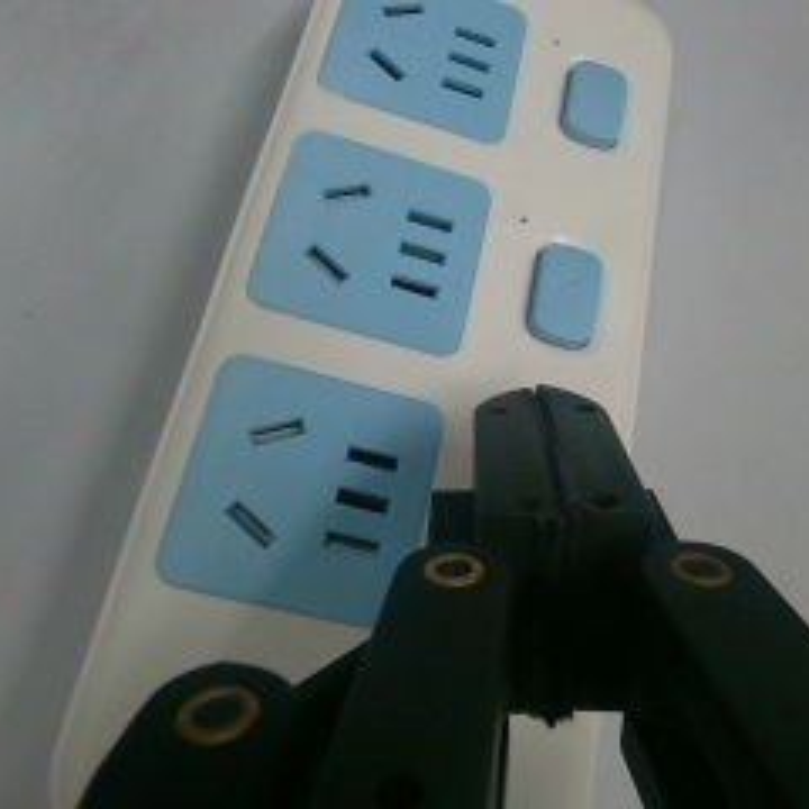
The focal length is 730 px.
For someone standing opposite the camera and facing it, is the power strip to their right or left of the blue button seen at (567,291)?
a) left b) right
b)
If the blue button seen at (567,291) and the power strip were swept leftward together in the camera's view, which of the blue button seen at (567,291) or the power strip would be at the back, liable to be bumped from behind?
a) the blue button b) the power strip
a)
